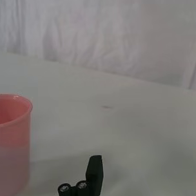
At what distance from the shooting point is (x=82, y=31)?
27.00 inches

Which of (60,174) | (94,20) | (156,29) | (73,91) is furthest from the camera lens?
(94,20)

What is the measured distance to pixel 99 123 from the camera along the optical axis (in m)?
0.41

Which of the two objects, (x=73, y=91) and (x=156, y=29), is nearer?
(x=73, y=91)

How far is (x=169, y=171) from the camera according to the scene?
29.7 cm

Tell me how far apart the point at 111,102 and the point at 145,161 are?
178mm

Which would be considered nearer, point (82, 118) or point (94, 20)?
point (82, 118)

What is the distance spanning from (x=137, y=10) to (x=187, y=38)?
0.14 m

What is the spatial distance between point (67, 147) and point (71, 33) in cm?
43.0

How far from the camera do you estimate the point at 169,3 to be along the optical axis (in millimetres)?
543

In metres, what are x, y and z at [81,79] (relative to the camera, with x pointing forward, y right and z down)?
(0.594, -0.036, -0.044)

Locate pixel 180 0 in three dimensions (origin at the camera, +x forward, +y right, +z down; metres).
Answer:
(0.529, 0.180, -0.217)

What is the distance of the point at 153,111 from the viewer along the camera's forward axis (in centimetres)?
44.3

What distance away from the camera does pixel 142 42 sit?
2.001ft

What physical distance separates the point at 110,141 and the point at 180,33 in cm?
33.1

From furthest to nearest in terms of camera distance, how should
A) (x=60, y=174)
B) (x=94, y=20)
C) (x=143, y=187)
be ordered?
(x=94, y=20), (x=60, y=174), (x=143, y=187)

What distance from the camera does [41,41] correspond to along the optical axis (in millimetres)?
768

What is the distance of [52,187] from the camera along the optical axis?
282 millimetres

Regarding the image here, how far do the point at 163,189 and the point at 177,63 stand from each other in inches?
14.86

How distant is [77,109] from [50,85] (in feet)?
0.41

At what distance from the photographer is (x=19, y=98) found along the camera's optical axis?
10.90 inches

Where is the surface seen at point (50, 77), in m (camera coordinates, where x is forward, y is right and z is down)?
(0.601, -0.105, -0.047)

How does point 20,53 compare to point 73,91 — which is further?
point 20,53
